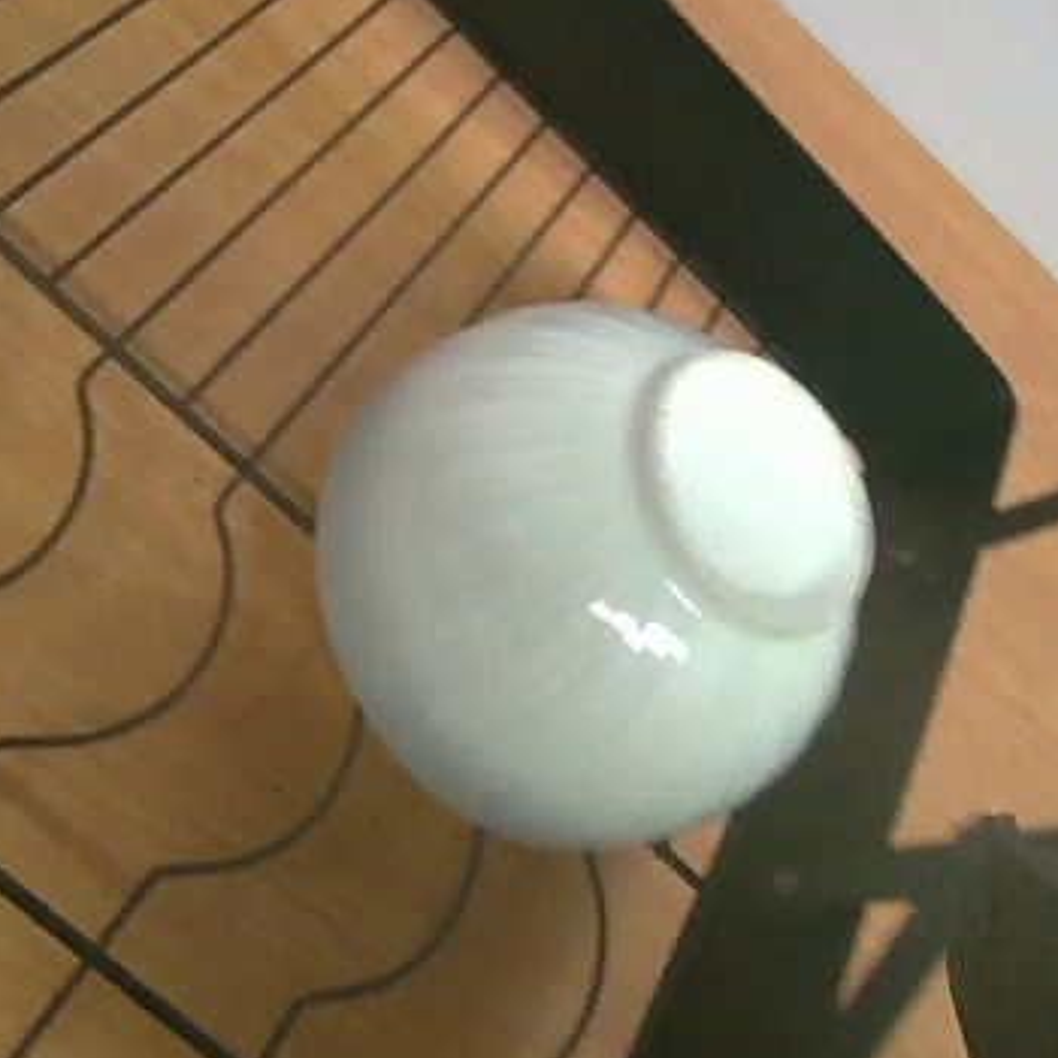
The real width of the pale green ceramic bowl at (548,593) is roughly 11 centimeters.
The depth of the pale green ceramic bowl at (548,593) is 21 centimeters.
